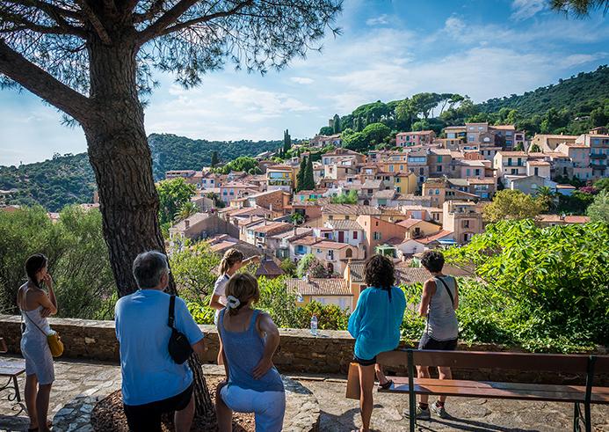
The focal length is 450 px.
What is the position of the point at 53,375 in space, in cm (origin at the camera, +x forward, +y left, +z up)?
(354, 200, -126)

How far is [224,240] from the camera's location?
43906mm

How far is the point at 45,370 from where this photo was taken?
3.47 metres

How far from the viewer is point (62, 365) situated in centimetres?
530

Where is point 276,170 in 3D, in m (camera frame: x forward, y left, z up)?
(71.25, 4.49, 7.29)

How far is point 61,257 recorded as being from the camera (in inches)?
526

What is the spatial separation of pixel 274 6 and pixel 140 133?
2.02m

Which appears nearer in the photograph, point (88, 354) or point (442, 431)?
point (442, 431)

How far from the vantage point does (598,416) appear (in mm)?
3822

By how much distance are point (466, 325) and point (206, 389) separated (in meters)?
2.83

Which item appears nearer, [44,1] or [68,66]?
[44,1]

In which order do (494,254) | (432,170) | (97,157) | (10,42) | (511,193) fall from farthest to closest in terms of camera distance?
(432,170) > (511,193) > (494,254) > (10,42) > (97,157)

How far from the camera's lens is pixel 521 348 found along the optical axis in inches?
183

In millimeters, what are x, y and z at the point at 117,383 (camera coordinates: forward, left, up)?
(4062, 1703, -1519)

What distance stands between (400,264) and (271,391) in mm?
32387

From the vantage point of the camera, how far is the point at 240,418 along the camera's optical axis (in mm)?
3428

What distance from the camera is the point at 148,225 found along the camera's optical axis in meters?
3.52

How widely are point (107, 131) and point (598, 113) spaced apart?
9424 centimetres

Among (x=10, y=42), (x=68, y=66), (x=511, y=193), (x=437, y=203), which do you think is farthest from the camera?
(x=437, y=203)

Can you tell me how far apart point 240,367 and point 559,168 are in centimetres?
7404

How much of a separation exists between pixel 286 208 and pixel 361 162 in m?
22.3

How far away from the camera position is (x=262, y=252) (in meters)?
44.5
